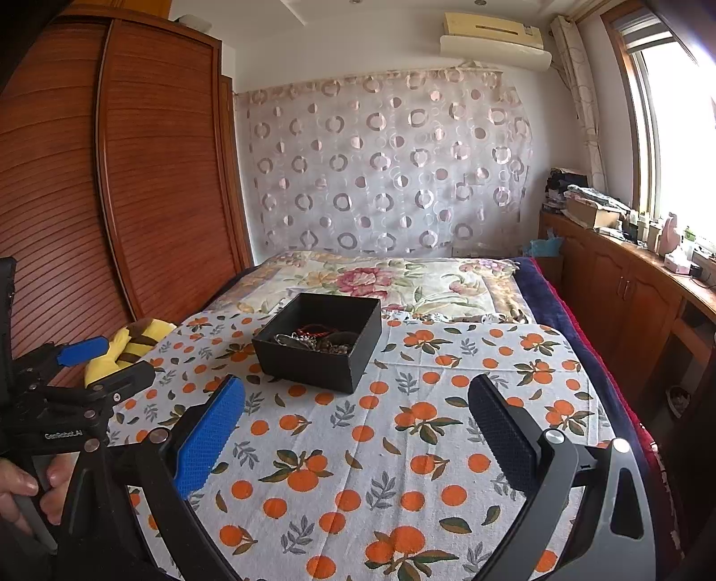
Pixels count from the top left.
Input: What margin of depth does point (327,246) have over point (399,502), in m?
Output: 2.117m more distance.
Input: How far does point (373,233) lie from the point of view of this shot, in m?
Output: Point (373,233) sits about 2.179m away.
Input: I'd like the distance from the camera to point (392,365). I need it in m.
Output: About 0.338m from the camera.
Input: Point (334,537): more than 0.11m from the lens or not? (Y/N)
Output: Y.
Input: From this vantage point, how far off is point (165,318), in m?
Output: I'd say 0.905m.
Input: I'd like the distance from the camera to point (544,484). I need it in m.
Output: Around 0.043m.
